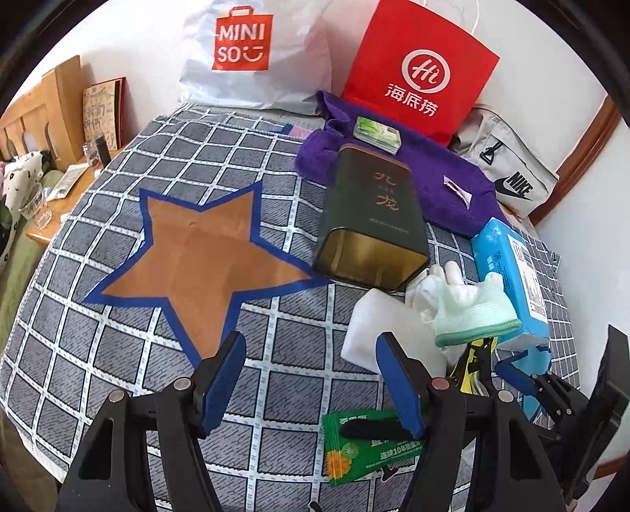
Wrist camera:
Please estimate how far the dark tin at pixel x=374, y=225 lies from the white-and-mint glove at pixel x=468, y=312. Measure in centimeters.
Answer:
Just about 9.2 cm.
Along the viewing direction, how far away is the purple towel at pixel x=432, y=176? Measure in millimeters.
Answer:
Maybe 341 mm.
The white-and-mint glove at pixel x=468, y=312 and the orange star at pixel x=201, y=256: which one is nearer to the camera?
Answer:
The white-and-mint glove is closer.
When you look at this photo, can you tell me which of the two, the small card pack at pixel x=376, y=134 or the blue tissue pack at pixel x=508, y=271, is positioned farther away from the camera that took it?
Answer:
Farther: the small card pack
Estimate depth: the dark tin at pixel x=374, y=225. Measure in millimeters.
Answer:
I'd say 157 mm.
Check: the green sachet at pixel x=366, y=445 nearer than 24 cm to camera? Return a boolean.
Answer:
True
